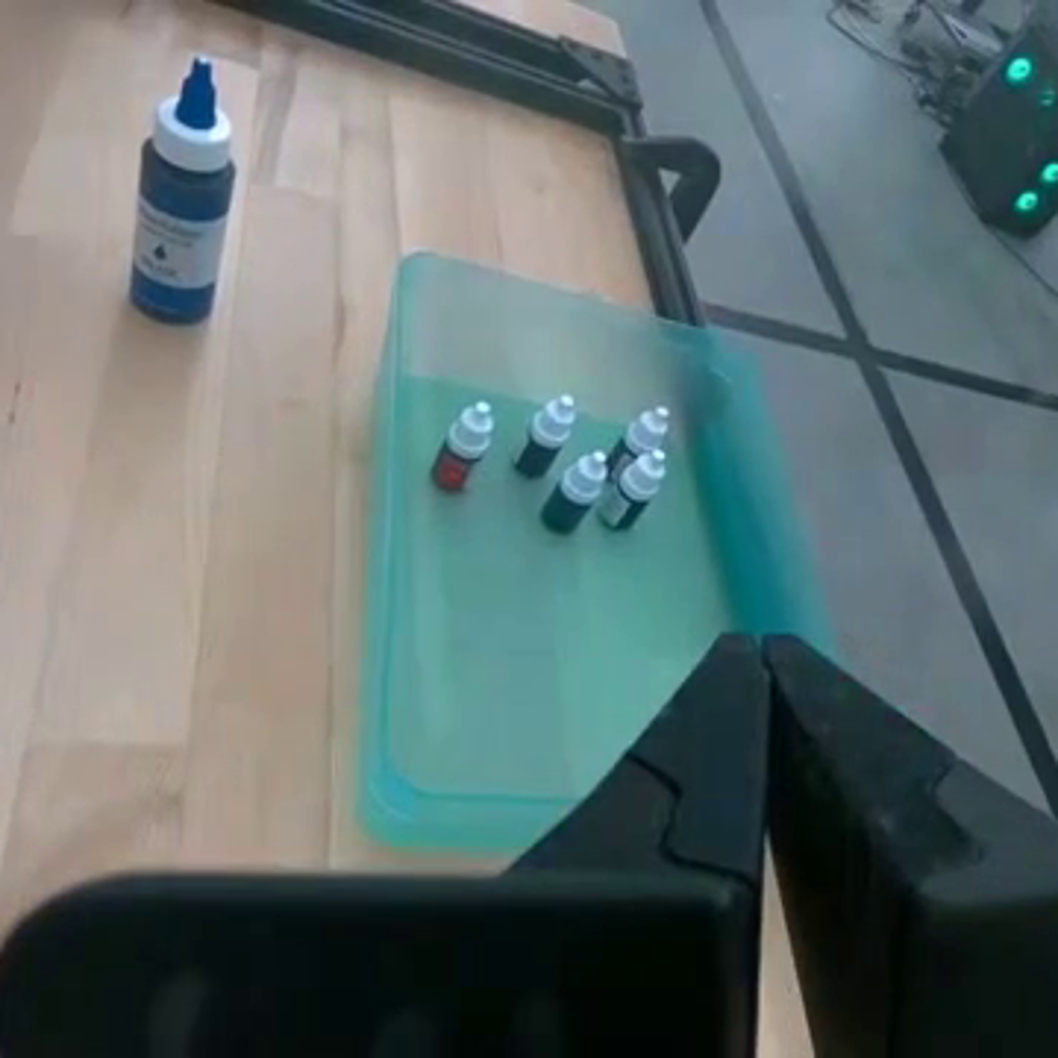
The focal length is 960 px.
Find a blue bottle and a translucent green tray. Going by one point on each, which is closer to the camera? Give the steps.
Blue bottle: at (189, 174), depth ≈ 37.1 cm
Translucent green tray: at (542, 630), depth ≈ 41.6 cm
Depths: 37.1 < 41.6
Closer: blue bottle
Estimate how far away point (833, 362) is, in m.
2.403
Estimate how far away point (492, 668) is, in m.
0.394
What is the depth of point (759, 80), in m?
3.339
